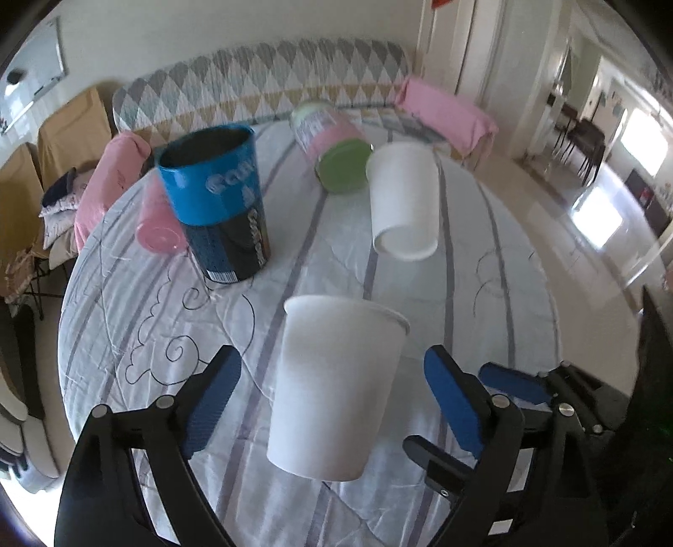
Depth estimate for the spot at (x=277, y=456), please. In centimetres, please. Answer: 9.7
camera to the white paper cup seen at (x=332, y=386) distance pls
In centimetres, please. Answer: 10.4
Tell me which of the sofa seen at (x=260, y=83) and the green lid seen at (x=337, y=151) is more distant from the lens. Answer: sofa
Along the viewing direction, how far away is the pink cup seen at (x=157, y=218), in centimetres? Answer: 17.6
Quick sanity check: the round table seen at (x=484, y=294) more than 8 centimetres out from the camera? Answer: Yes
